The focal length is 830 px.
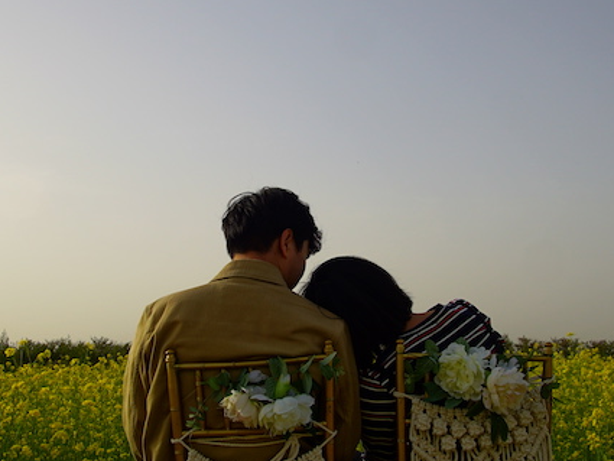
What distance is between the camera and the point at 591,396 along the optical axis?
4.33 metres

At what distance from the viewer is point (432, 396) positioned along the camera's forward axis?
82.1 inches

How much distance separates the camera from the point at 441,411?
2.13 meters

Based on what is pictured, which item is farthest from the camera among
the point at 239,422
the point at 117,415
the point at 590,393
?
the point at 590,393

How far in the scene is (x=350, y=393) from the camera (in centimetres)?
213

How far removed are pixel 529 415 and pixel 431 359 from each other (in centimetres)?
33

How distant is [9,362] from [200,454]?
22.2 ft

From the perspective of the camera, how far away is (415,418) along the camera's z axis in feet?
6.99

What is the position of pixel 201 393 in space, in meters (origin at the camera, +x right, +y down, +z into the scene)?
(-0.26, 0.40, 2.00)

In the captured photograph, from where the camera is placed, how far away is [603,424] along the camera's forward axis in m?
3.63

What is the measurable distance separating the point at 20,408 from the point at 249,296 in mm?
1849

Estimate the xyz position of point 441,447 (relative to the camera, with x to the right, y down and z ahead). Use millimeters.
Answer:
(349, 565, 2135)

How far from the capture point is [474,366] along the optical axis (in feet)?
6.67

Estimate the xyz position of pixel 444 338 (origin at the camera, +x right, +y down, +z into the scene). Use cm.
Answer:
(37, 29, 222)

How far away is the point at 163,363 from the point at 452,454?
784mm

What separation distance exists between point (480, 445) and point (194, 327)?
81cm

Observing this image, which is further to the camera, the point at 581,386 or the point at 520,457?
the point at 581,386

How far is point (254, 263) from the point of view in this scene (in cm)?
216

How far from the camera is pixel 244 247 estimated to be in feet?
7.33

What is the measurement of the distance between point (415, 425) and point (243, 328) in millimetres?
521

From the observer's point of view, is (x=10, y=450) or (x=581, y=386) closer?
(x=10, y=450)

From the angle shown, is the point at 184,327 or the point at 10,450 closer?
the point at 184,327

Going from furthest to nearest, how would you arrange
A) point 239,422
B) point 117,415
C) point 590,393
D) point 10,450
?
point 590,393 > point 117,415 > point 10,450 > point 239,422
